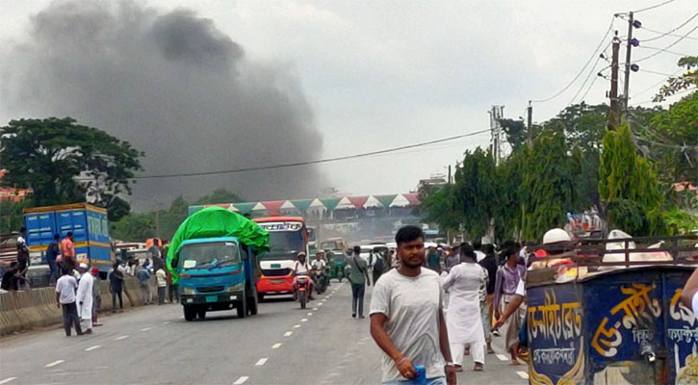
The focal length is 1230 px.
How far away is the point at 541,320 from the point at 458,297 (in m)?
5.74

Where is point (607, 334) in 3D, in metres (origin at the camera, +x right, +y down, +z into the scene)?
(2.13, 1.17, 10.16)

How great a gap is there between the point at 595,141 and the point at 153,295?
93.5 ft

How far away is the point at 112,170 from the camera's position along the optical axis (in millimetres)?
79312

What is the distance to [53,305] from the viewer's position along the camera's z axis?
3750 centimetres

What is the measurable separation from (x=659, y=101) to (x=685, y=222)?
1249 cm

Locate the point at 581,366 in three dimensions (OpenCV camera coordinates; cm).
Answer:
(195, 146, 1035)

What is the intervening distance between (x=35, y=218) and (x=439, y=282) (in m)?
41.0

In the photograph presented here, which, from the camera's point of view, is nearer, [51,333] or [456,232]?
[51,333]

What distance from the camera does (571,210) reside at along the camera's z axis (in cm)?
4388

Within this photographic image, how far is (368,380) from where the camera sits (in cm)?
1642

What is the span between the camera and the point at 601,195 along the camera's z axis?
125ft

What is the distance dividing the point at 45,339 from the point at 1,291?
414cm

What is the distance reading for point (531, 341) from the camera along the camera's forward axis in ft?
38.2

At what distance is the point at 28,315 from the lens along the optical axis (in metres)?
34.7

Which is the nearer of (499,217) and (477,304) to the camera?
(477,304)

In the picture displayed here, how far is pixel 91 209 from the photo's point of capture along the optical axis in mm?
47906

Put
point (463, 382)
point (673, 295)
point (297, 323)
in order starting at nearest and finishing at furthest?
point (673, 295)
point (463, 382)
point (297, 323)

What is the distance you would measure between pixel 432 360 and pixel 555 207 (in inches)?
1392

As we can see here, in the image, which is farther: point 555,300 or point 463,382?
point 463,382

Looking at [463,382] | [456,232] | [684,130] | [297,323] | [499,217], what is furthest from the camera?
[456,232]

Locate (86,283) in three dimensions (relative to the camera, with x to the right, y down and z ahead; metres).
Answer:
(-6.33, 2.19, 29.72)

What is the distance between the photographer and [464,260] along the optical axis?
16.9 metres
